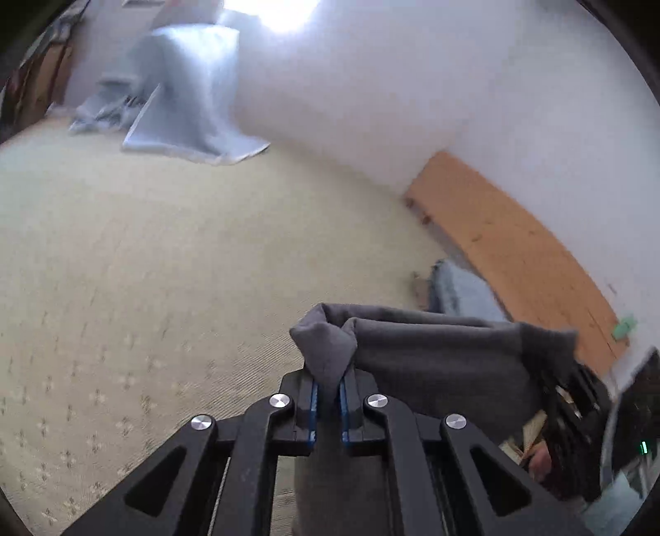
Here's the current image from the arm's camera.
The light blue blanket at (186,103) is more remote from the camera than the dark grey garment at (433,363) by 38 cm.
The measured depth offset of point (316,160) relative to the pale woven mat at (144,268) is 85 cm.
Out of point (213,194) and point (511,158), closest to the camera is point (213,194).
